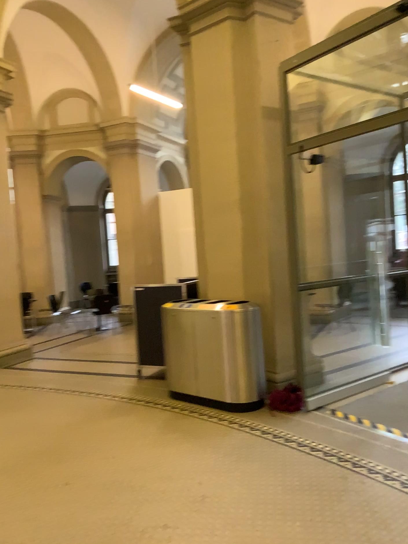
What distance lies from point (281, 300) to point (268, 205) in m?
1.01

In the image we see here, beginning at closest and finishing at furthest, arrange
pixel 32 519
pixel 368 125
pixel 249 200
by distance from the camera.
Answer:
pixel 32 519 < pixel 368 125 < pixel 249 200

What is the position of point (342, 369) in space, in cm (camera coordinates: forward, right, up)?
(491, 147, -104)

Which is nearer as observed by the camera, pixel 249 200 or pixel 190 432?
pixel 190 432

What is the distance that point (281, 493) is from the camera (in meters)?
2.89

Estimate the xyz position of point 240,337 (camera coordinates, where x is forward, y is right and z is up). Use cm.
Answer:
(438, 35, -62)

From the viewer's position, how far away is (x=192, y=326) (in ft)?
15.2

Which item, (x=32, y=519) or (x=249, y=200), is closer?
(x=32, y=519)

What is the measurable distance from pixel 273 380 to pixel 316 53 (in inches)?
124

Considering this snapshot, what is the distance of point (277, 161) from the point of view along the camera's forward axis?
4733mm

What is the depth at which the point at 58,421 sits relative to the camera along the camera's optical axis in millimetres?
4407

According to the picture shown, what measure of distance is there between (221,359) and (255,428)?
736mm

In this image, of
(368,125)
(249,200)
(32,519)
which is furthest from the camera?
(249,200)

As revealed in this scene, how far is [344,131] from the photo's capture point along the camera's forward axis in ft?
12.8

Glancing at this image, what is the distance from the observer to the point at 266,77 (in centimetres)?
482

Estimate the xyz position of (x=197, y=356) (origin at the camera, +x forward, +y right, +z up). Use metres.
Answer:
(4.62, -0.07, -0.85)

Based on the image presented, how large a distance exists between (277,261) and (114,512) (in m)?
2.82

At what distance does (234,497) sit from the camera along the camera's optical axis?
288cm

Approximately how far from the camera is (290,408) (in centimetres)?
419

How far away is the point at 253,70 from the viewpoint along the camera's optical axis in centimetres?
485

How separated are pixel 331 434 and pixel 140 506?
1.64 meters

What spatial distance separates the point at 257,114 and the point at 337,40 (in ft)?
3.75
